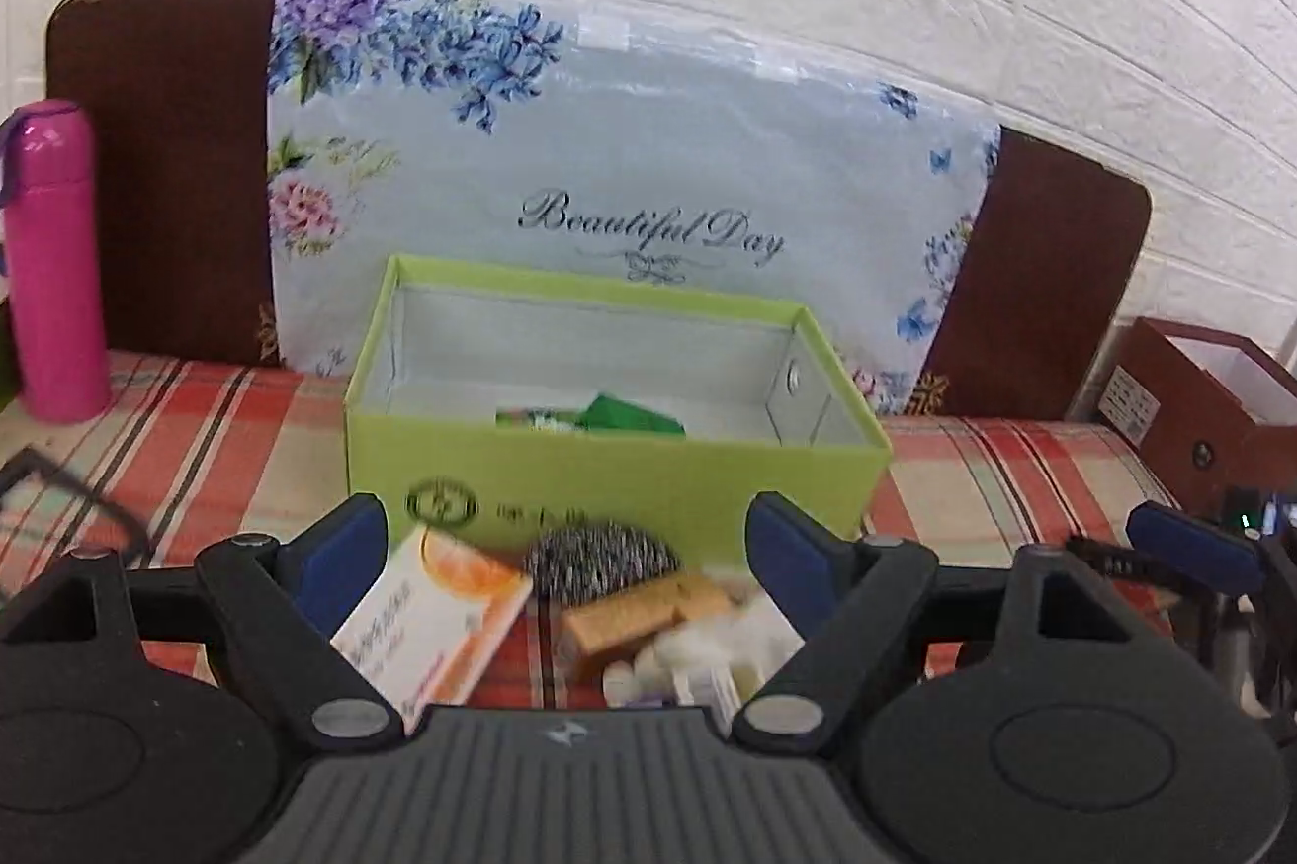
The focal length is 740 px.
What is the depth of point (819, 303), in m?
0.497
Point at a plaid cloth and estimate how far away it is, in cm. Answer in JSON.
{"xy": [201, 428], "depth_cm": 41.2}
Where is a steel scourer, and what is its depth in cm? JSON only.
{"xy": [601, 557], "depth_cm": 34.1}
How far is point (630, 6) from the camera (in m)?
0.411
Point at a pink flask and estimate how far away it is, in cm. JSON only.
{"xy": [49, 258], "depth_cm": 35.4}
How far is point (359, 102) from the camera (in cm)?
39.9
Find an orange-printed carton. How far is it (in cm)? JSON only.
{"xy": [443, 611], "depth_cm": 31.5}
